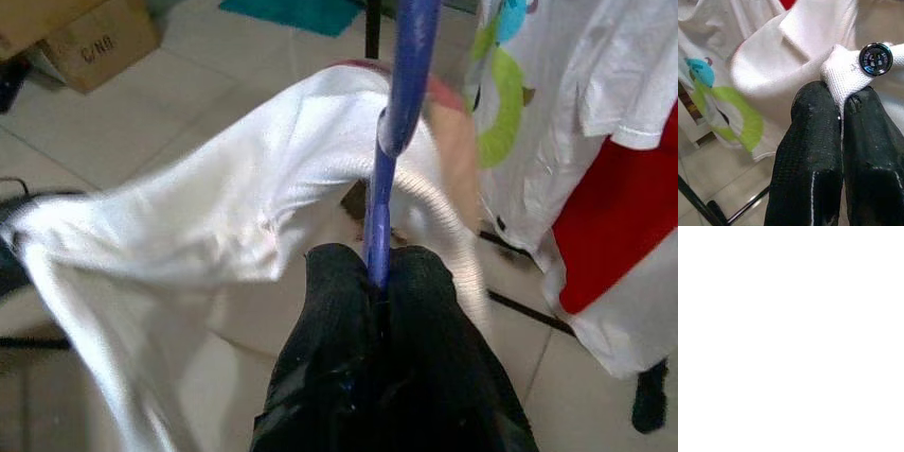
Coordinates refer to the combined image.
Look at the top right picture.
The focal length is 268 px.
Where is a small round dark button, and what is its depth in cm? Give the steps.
Pixel: (875, 59)
Edges: (870, 44), (881, 75)
Span in pixels = sqrt((881 - 870)^2 + (75 - 44)^2) = 33 px
Physical span: about 1.0 cm
Depth = focal length * physical span / span in pixels = 268 * 1.0 / 33 = 8.1 cm
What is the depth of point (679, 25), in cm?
58.1
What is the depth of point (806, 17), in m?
0.161
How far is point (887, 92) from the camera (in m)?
0.095
